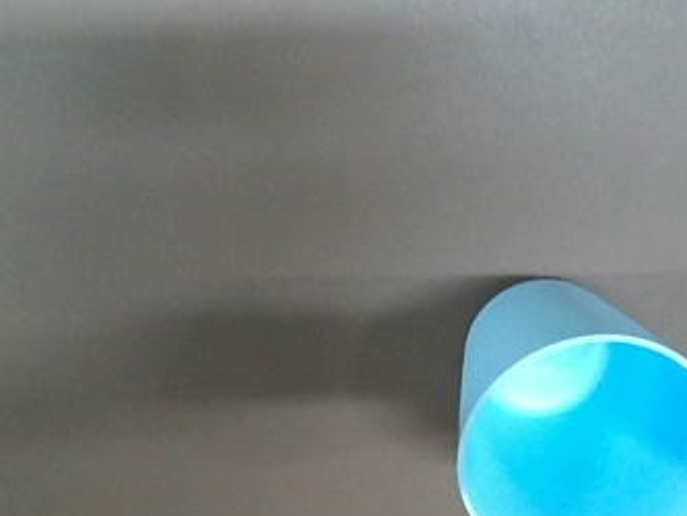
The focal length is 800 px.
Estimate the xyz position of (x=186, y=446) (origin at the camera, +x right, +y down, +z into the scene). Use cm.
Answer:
(-6.1, 7.5, 31.4)

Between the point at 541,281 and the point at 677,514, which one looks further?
the point at 541,281

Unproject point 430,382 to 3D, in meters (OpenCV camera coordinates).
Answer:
(0.033, 0.048, 0.301)

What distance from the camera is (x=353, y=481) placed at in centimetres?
31.5

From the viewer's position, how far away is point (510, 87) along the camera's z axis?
268 millimetres

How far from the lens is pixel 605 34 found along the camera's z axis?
262 millimetres

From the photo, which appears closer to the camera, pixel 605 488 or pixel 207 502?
pixel 605 488

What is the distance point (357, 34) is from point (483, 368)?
0.383ft

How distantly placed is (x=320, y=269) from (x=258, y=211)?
30mm

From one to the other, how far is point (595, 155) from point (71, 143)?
180 millimetres

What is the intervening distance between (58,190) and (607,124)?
19.1 centimetres

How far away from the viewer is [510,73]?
26.7cm

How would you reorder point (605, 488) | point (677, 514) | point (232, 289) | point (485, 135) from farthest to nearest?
1. point (232, 289)
2. point (485, 135)
3. point (605, 488)
4. point (677, 514)

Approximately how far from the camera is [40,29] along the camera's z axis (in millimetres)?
273

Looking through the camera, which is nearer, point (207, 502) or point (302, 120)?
point (302, 120)

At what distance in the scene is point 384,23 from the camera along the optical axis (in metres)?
0.265

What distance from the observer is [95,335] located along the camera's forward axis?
30.3cm

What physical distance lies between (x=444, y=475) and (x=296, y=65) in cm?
16.6

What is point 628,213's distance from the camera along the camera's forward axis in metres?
0.278

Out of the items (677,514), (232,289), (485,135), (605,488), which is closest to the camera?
(677,514)

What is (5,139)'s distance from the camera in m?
0.284

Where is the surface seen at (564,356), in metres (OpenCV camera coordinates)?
(0.082, 0.037, 0.290)

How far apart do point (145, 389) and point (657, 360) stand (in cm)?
18.7
